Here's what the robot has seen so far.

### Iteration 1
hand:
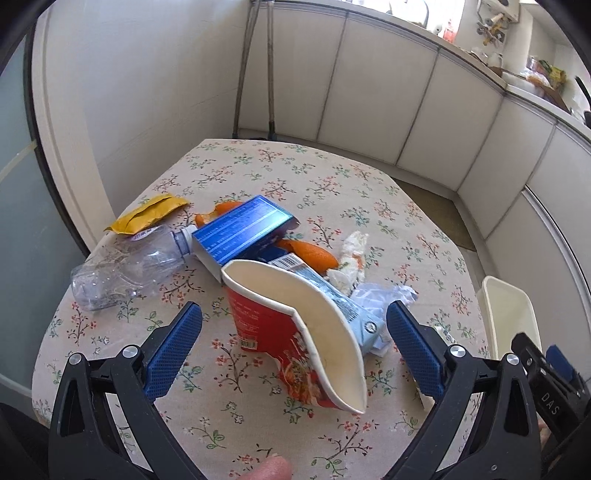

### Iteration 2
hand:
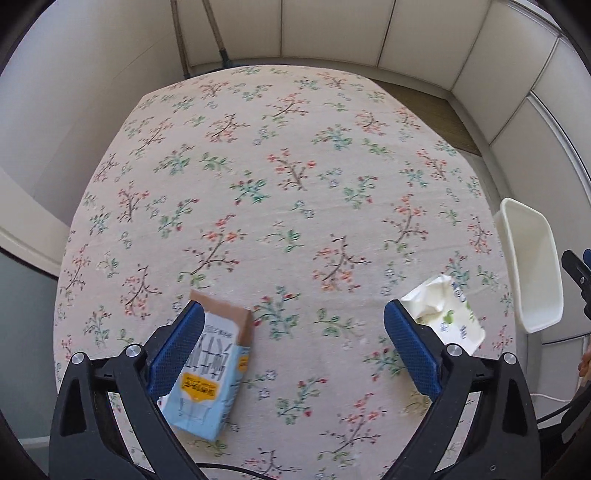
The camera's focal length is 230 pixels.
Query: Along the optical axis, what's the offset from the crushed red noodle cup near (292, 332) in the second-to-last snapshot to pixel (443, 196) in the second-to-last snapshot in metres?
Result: 0.909 meters
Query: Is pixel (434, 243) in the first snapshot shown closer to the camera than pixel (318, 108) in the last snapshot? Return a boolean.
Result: false
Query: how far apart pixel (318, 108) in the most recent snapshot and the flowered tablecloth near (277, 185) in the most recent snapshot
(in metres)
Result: 0.145 meters
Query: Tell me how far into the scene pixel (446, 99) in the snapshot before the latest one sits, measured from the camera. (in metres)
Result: 0.690 meters
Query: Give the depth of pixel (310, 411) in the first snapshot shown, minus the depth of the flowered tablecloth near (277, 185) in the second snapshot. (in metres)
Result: -0.062 meters
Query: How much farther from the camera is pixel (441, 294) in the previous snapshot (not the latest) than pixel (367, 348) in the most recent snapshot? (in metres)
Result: 0.113 meters
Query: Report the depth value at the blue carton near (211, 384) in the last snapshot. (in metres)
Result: 0.134 meters
